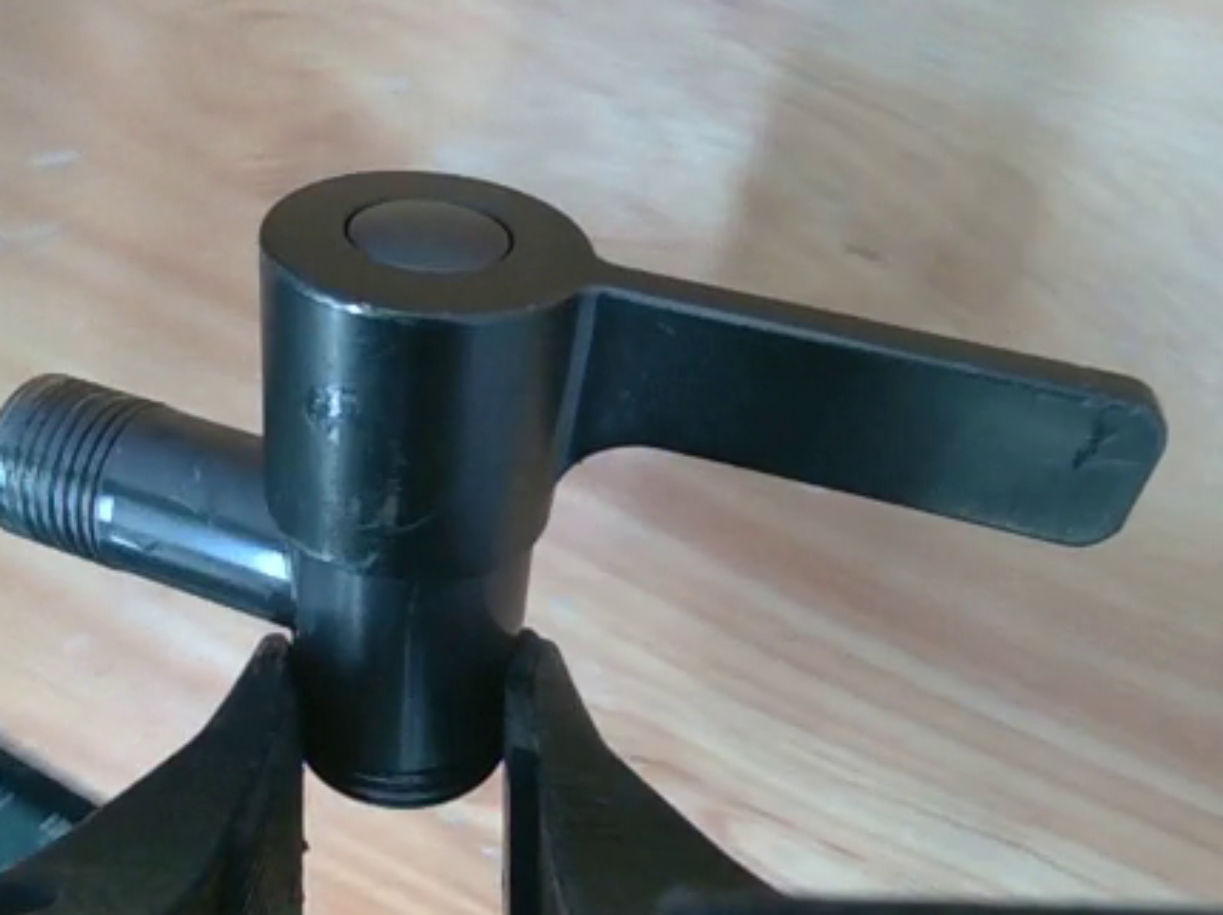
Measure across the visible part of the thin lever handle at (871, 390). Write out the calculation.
True size ~ 1.6 cm
Endpoints: (853, 490), (883, 325)
Size in the image = sqrt((883 - 853)**2 + (490 - 325)**2) = 168 px
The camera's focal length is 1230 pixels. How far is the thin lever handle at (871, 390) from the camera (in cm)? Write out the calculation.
Distance from the camera = focal length * true size / size in the image = 1230 * 1.6 / 168 = 11.7 cm
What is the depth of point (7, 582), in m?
0.271
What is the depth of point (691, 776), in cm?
21.2
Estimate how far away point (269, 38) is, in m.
0.200
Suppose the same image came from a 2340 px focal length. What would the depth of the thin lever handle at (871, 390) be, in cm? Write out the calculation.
Distance from the camera = focal length * true size / size in the image = 2340 * 1.6 / 168 = 22.3 cm
